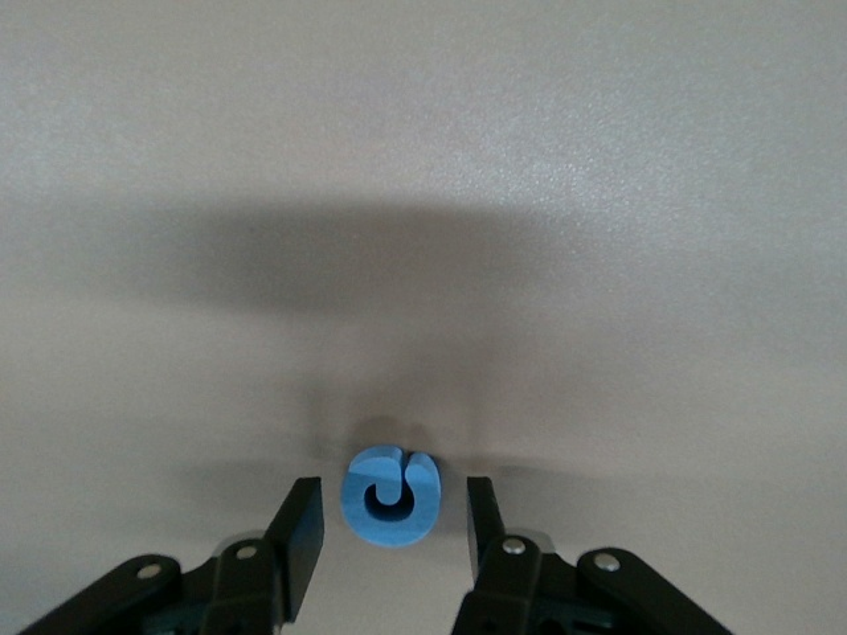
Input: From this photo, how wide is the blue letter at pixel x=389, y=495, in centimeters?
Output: About 3.1 centimeters.
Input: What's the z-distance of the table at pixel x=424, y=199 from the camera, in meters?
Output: About 0.146 meters.
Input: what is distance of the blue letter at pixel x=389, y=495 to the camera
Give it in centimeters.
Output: About 15.8 centimeters.
